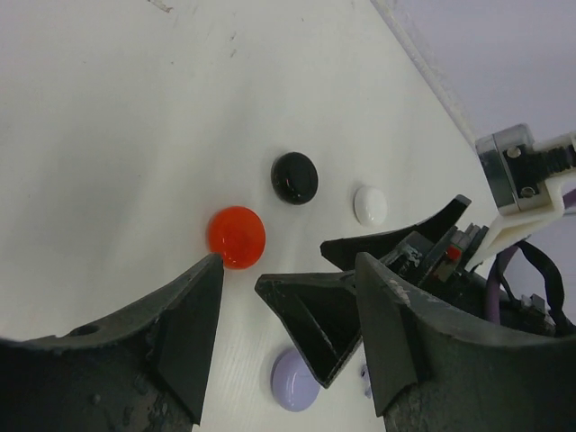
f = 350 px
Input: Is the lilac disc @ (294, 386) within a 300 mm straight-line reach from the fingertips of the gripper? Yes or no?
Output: Yes
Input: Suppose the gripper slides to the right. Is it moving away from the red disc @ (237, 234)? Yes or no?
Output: Yes
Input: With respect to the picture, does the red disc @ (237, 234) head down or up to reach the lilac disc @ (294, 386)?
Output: down
